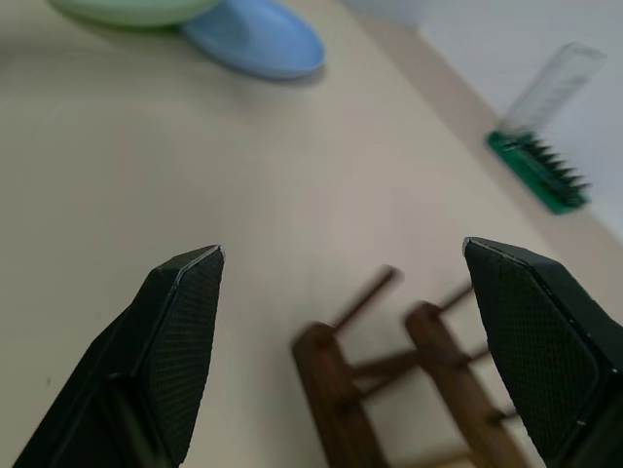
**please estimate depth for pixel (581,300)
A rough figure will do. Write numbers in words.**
seven centimetres

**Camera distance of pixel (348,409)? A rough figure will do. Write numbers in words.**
twenty centimetres

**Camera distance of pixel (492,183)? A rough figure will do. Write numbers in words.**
fifty centimetres

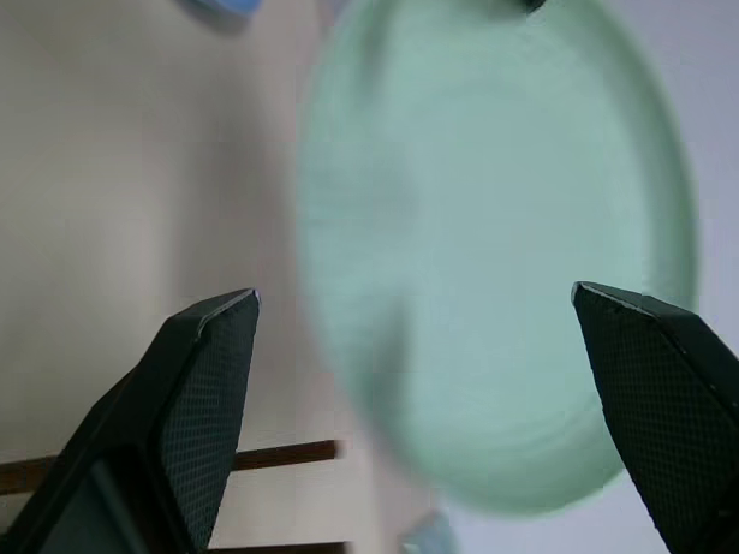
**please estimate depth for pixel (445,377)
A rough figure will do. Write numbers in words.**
seventeen centimetres

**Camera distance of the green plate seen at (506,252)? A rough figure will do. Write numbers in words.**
eighteen centimetres

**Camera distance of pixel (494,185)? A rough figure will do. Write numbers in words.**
eighteen centimetres

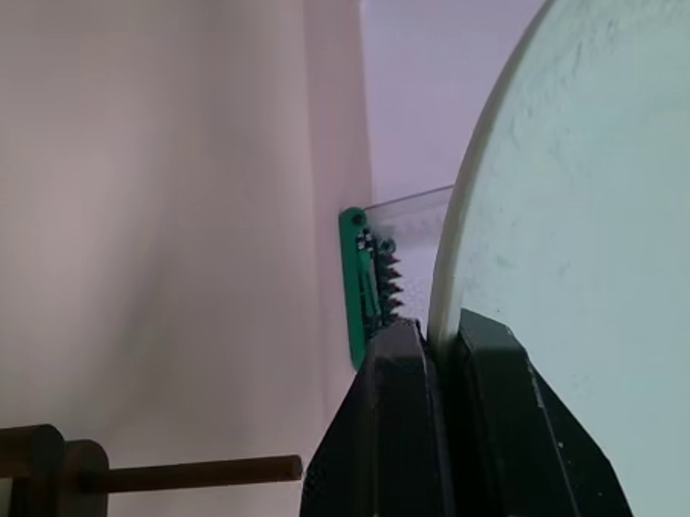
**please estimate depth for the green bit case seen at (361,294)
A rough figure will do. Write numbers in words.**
fifty-five centimetres

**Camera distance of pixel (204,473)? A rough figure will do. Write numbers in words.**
nineteen centimetres

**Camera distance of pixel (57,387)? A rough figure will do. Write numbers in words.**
twenty-two centimetres

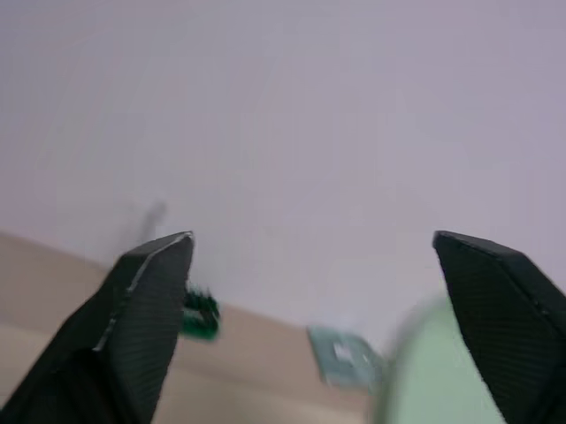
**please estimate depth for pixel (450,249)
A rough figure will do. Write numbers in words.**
nine centimetres

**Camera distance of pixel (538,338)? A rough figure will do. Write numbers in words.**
six centimetres

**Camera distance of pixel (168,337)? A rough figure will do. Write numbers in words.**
eight centimetres

